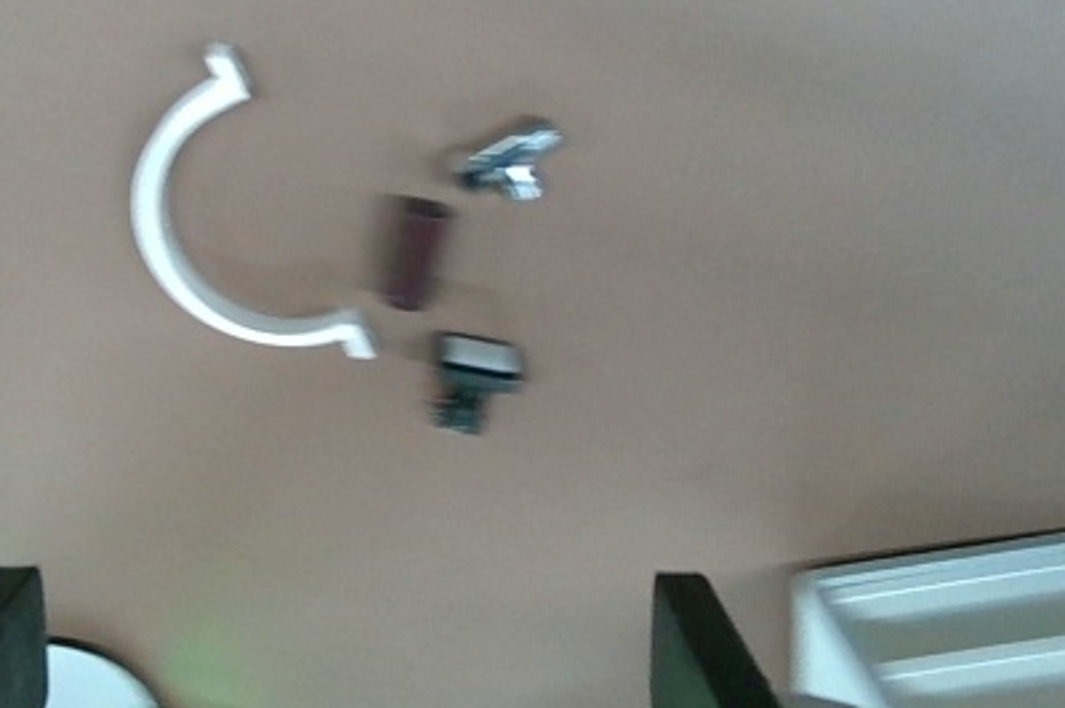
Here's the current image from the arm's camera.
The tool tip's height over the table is seventeen inches.
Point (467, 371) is one inch above the table.
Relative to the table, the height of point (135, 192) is zero inches.
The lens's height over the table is twenty-two inches.
